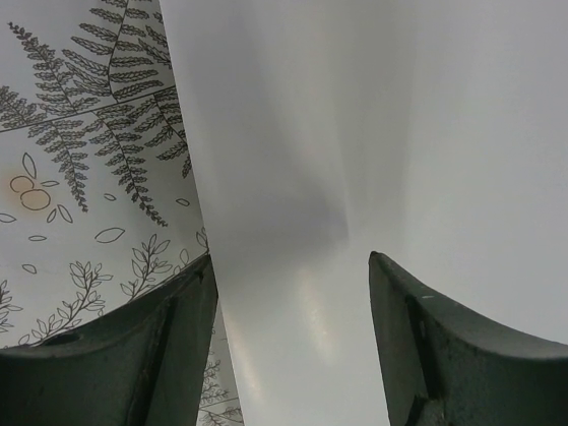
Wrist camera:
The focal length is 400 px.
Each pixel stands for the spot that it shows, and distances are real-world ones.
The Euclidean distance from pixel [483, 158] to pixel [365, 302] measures 8.7 centimetres.
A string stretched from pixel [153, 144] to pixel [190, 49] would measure 3.5 centimetres.
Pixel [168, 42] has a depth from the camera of 13.1 centimetres.
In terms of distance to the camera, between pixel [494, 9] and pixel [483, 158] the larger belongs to pixel [483, 158].
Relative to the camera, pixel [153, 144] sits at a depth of 14.3 centimetres.
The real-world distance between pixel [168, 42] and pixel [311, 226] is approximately 8.6 centimetres.
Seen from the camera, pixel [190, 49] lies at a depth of 13.2 centimetres.
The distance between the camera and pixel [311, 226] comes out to 16.6 centimetres.
